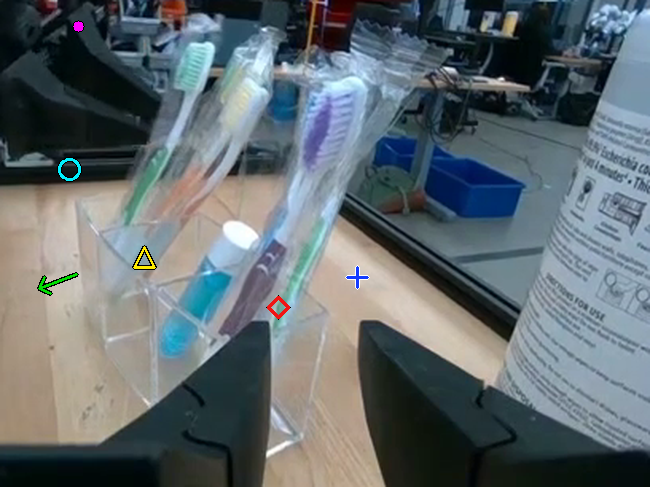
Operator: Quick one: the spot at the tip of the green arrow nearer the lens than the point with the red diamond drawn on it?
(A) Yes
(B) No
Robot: (B)
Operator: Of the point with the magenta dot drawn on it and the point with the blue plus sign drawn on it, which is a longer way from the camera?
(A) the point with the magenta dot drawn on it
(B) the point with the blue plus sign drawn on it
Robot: (B)
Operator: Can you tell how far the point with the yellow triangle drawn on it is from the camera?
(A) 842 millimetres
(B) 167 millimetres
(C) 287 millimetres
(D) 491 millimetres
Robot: (C)
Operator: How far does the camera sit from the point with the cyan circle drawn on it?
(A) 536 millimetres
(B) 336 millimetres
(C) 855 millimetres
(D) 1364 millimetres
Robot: (A)
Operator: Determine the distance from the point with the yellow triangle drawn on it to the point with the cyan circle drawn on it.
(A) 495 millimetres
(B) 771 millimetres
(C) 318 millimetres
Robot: (C)
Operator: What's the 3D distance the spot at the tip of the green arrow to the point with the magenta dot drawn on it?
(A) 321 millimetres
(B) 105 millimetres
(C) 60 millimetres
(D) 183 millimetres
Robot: (D)
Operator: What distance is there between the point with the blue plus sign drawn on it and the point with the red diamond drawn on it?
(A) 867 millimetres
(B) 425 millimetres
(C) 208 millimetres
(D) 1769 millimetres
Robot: (C)
